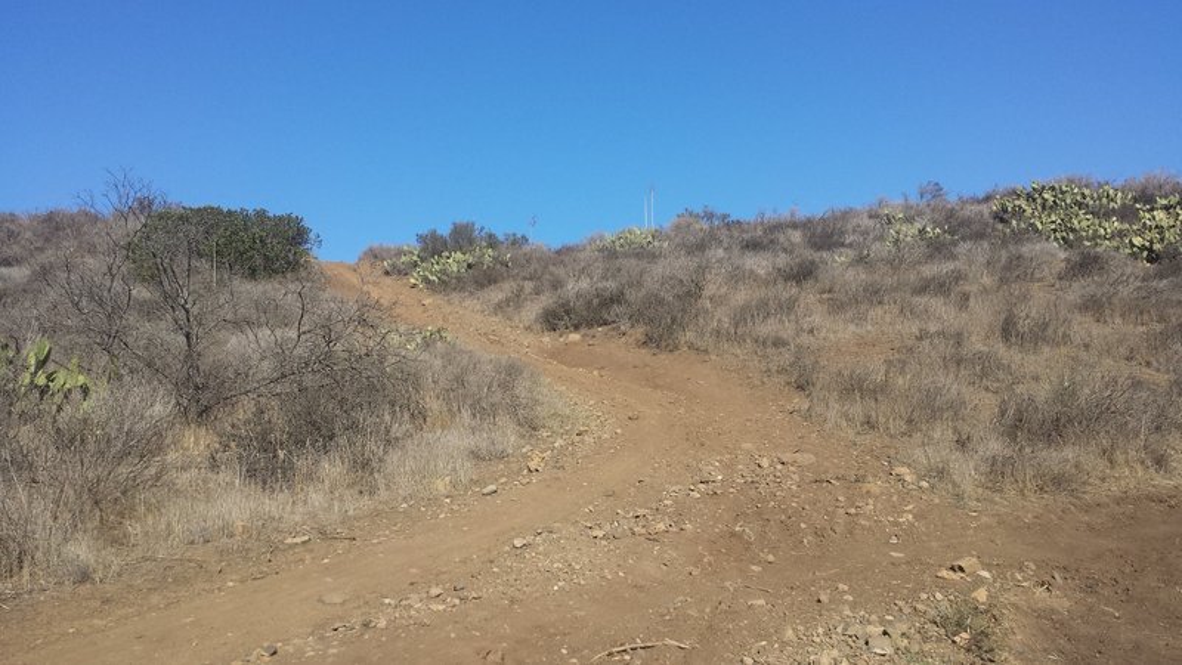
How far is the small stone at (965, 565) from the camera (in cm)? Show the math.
Endpoints: (949, 569), (981, 563)
Physical size ~ 22.9 cm
Size in the image = sqrt((981 - 949)**2 + (569 - 563)**2) = 33 px
Focal length ~ 770 px
Distance = focal length * physical size / size in the image = 770 * 22.9 / 33 = 534.3 cm
